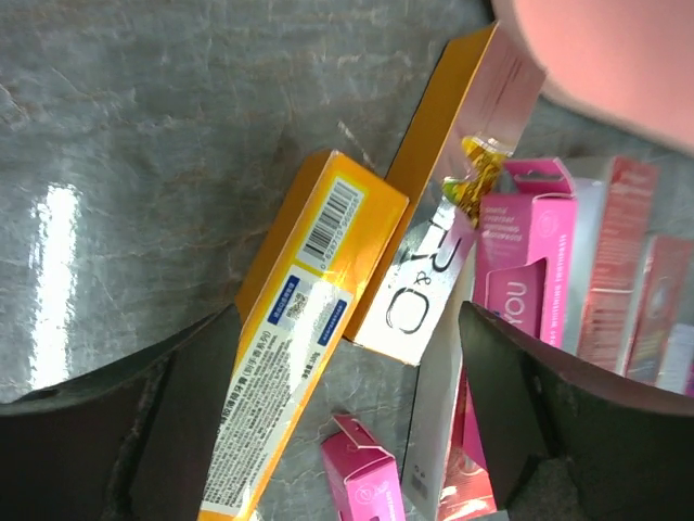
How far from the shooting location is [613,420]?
61mm

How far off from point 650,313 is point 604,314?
58 millimetres

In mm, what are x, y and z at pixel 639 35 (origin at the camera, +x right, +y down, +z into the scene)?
(198, -157, 291)

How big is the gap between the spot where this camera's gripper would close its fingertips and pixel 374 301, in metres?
0.07

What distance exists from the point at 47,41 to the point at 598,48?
1.013ft

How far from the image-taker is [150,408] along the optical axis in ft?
0.27

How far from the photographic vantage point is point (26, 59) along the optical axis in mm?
172

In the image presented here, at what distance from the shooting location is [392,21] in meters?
0.24

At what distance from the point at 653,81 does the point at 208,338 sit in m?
0.36

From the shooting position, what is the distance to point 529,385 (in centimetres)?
8.9

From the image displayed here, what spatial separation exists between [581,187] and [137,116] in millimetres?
255

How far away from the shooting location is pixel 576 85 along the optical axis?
0.896 feet

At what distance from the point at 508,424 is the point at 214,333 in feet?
0.27

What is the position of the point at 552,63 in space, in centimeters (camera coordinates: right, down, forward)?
(12.4, -12.3, 26.1)

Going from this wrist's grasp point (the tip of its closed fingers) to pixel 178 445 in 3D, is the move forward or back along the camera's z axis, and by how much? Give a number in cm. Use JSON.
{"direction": "back", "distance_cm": 5.3}

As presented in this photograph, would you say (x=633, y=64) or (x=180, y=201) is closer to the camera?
(x=180, y=201)

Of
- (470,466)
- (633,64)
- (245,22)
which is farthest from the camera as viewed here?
(633,64)

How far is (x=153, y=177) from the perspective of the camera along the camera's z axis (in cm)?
20.0

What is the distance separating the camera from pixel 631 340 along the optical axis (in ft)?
1.08

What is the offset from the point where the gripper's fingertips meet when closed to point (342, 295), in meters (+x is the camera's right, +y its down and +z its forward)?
(-0.004, -0.002, 0.058)

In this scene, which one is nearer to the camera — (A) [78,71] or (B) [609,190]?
(A) [78,71]

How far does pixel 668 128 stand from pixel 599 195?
0.384 feet

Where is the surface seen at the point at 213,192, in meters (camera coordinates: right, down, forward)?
(-0.070, -0.035, 0.213)

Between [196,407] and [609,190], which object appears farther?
[609,190]

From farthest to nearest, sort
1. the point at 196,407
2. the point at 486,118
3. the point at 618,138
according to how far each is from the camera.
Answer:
the point at 618,138 → the point at 486,118 → the point at 196,407

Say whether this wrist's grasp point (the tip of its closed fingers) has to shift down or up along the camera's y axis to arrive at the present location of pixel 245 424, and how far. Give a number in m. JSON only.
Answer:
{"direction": "down", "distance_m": 0.056}

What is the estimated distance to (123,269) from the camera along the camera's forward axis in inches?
7.89
